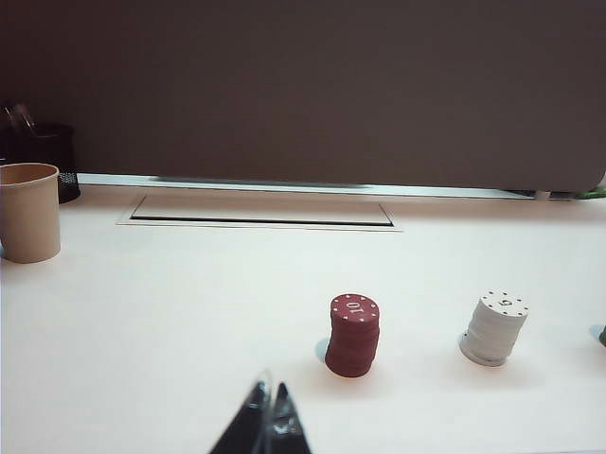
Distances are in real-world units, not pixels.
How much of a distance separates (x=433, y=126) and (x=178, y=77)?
39.5 cm

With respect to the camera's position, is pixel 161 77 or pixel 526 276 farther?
pixel 161 77

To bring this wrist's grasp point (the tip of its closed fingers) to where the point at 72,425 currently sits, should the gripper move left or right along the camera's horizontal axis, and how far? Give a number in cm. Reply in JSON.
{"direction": "left", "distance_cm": 14.6}

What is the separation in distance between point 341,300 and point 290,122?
394 millimetres

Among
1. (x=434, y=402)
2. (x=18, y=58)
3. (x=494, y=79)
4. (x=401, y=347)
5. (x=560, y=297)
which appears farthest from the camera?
(x=494, y=79)

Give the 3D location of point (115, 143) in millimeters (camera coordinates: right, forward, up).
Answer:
(-294, 650, 128)

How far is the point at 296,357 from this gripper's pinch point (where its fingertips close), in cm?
26.9

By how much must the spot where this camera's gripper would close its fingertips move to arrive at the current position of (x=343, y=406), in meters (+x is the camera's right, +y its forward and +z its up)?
(0.033, 0.217, -0.091)

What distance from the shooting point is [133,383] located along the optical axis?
31.7cm

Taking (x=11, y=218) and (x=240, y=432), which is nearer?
(x=240, y=432)

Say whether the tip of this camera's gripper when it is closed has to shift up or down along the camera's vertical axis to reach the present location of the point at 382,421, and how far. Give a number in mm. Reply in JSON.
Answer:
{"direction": "down", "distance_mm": 97}

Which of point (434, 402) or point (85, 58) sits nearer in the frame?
point (434, 402)

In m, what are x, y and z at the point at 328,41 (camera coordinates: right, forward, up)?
(0.024, 0.617, 0.268)

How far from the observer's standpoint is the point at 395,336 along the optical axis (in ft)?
1.284

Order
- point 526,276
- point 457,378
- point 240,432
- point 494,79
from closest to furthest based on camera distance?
point 240,432 < point 457,378 < point 526,276 < point 494,79

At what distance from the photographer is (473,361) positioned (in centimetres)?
36.8

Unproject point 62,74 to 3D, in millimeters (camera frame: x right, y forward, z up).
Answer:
(-345, 600, 214)

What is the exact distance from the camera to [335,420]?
300 mm

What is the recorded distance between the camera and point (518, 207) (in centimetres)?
73.6

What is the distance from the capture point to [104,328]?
0.370m

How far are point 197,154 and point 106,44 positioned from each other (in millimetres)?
188

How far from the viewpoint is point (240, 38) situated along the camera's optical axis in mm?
602

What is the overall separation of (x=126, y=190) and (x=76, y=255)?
0.212m

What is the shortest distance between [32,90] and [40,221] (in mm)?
269

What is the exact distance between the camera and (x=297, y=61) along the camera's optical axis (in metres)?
0.624

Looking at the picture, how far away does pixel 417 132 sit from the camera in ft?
2.270
